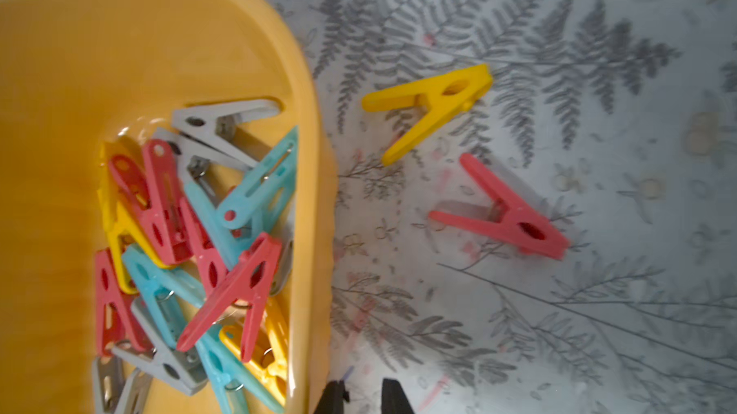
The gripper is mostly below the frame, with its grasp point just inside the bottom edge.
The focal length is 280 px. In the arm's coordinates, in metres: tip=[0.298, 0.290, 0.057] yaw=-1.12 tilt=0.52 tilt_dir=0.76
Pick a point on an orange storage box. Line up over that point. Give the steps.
Orange storage box: at (37, 122)
Spot straight below the gripper: (377, 350)
Gap right in the image ≈ -0.153 m
Gap up in the image ≈ 0.102 m
Image right, in the arm's axes = (cos(yaw), sin(yaw)) = (cos(-1.12), sin(-1.12)) = (0.436, -0.900)
Image up, in the arm's axes = (-sin(yaw), cos(yaw)) = (0.900, 0.436)
Move = gap right × image right + gap up × image up = -0.153 × (0.436, -0.900) + 0.102 × (0.900, 0.436) = (0.025, 0.182) m
New position = tip + move = (0.298, 0.290) + (0.025, 0.182) = (0.323, 0.472) m
Length of the move = √(0.025² + 0.182²) = 0.184 m
Lined up to begin with (within 0.02 m)? 0.184 ≥ 0.02, so no
